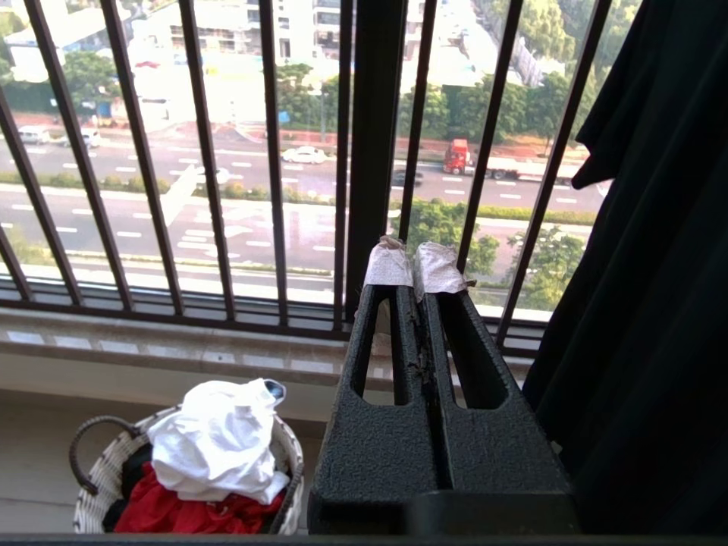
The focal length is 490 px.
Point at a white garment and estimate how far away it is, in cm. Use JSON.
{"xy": [213, 461], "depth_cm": 77.9}
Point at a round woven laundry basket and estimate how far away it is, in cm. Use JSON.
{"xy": [98, 482], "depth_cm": 84.7}
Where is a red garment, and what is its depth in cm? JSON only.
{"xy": [159, 513], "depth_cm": 79.1}
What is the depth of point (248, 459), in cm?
80.0
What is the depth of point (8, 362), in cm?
137.7
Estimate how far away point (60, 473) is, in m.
1.23
